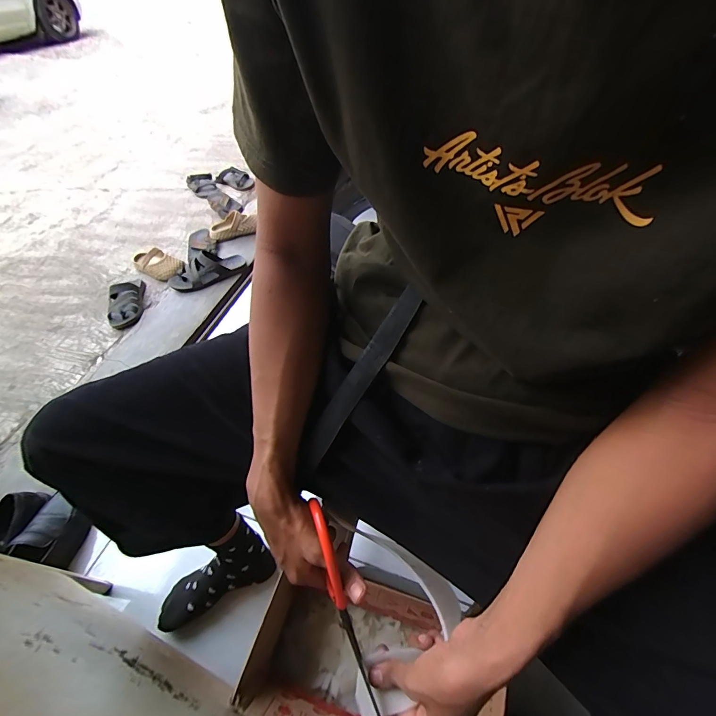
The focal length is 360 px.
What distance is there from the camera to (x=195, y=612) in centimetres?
65.4

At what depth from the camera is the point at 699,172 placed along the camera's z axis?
6.02 inches

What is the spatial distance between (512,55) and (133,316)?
1295 mm

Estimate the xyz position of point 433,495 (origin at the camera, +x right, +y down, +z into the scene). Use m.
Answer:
(0.066, 0.120, 0.317)

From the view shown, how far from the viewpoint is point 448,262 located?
0.235 meters

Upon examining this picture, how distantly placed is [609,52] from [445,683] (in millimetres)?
391

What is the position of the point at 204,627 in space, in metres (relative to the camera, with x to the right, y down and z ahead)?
(-0.281, 0.493, 0.665)

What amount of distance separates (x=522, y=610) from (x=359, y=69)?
1.177 ft

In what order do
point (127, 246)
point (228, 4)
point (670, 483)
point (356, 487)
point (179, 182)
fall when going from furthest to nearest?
point (179, 182)
point (127, 246)
point (356, 487)
point (670, 483)
point (228, 4)

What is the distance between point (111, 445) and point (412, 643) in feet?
1.149

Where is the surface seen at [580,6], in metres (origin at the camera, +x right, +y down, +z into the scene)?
(0.078, -0.123, 0.127)

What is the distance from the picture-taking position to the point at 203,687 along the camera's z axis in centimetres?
44.5

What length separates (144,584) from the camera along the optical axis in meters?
0.714

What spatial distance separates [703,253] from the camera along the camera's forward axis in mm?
160

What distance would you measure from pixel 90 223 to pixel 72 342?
2.818 ft

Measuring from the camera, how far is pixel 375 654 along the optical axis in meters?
0.342

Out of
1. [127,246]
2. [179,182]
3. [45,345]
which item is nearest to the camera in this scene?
[45,345]

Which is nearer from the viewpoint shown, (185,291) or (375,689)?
(375,689)

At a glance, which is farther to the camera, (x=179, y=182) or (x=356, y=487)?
(x=179, y=182)

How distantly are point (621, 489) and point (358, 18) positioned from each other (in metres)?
0.311

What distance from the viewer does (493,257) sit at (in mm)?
226

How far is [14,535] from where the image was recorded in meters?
0.714

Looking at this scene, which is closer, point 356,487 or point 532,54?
point 532,54
